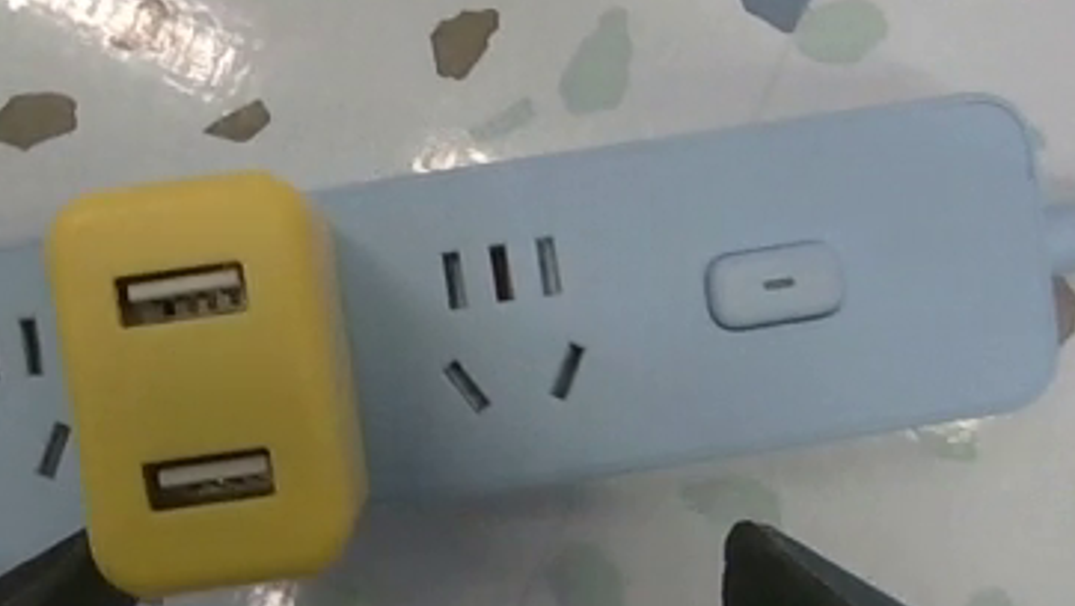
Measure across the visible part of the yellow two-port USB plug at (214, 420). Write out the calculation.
True size ≈ 3.8 cm
Endpoints: (179, 183), (239, 582)
Apparent size = √((239 - 179)² + (582 - 183)²) = 403 px
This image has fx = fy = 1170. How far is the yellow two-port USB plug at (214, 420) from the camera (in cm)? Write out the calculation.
Depth = focal length × true size / apparent size = 1170 × 3.8 / 403 = 11.0 cm
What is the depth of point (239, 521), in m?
0.110
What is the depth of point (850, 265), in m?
0.157
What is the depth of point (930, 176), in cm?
15.7
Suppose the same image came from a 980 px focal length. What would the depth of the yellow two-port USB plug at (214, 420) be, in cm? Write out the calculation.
Depth = focal length × true size / apparent size = 980 × 3.8 / 403 = 9.2 cm
